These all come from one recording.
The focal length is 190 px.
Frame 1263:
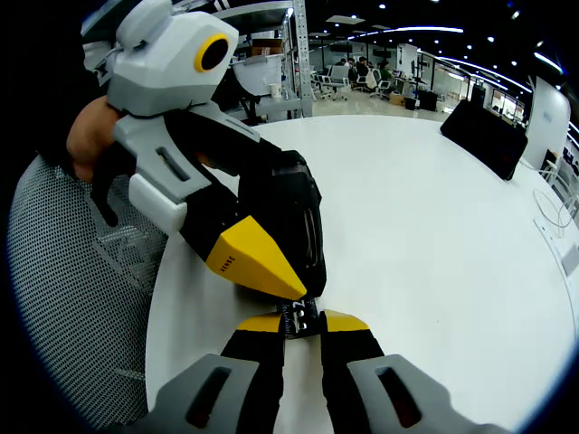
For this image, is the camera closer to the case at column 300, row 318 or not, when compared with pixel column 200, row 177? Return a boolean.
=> False
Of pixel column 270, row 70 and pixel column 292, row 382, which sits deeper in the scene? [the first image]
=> Pixel column 270, row 70
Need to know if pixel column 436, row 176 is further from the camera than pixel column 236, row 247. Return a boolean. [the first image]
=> True
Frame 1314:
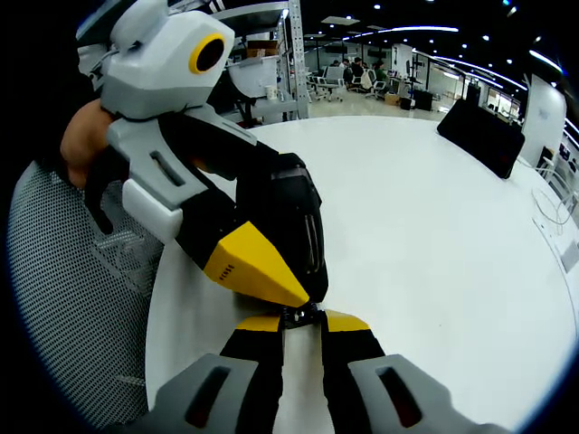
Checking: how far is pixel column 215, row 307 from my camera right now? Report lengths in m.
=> 0.130 m
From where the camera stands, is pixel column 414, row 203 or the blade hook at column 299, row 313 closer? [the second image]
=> The blade hook at column 299, row 313
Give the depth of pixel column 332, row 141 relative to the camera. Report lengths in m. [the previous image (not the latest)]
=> 0.312 m
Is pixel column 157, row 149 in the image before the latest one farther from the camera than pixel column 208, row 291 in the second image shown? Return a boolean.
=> False
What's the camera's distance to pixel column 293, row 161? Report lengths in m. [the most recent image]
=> 0.106 m
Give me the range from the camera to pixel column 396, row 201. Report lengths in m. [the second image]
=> 0.195 m
